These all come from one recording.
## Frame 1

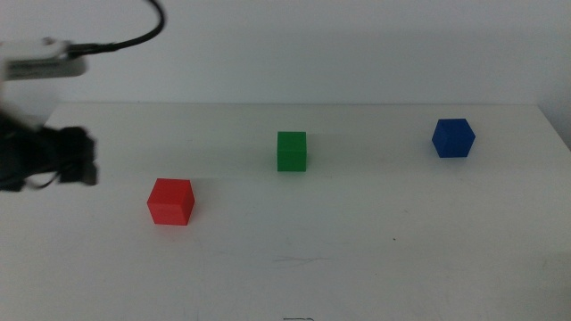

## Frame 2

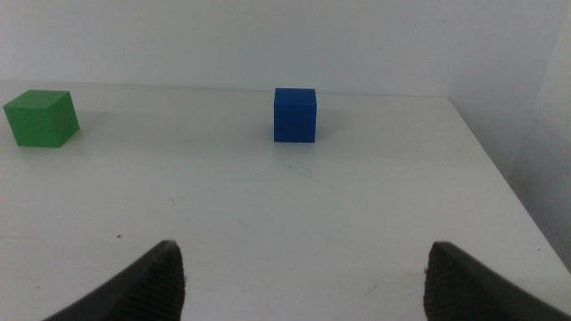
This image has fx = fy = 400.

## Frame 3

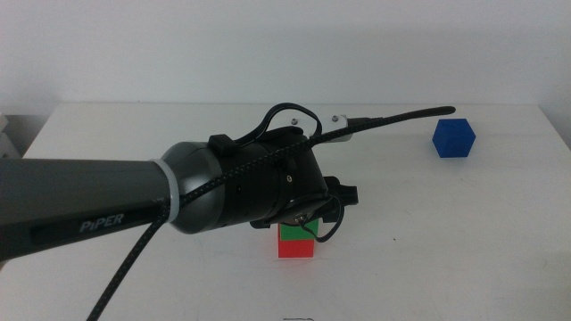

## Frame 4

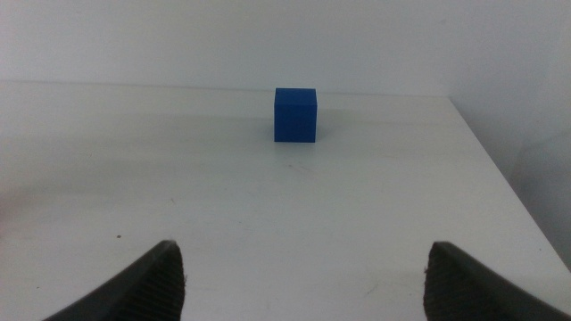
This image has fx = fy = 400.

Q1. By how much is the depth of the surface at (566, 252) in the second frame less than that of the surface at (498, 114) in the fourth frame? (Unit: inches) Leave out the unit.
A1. 3.8

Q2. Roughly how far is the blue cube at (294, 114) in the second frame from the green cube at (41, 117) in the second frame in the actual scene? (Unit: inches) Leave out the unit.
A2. 11.3

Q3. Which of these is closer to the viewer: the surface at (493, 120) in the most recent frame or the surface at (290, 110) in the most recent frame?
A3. surface at (290, 110) in the most recent frame

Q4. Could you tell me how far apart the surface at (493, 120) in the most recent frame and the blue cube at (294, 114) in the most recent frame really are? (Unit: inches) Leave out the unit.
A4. 14.5

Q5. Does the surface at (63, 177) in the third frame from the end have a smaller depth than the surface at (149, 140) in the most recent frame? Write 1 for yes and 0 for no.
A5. 1

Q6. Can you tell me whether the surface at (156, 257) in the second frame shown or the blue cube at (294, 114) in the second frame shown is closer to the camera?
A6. surface at (156, 257) in the second frame shown

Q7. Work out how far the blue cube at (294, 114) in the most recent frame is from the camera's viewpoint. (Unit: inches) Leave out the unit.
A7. 18.6

